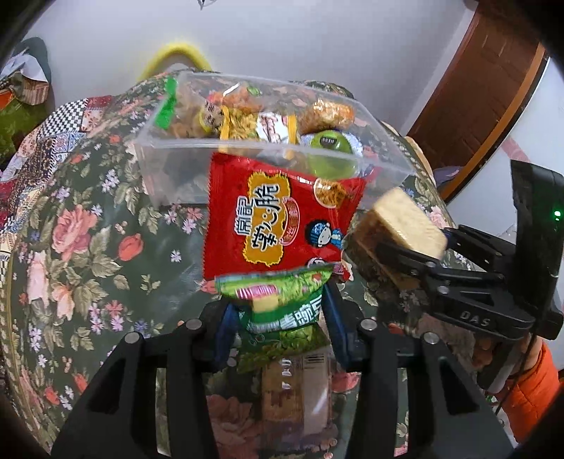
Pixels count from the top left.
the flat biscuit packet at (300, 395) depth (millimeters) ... 100
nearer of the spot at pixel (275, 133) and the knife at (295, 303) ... not in the image
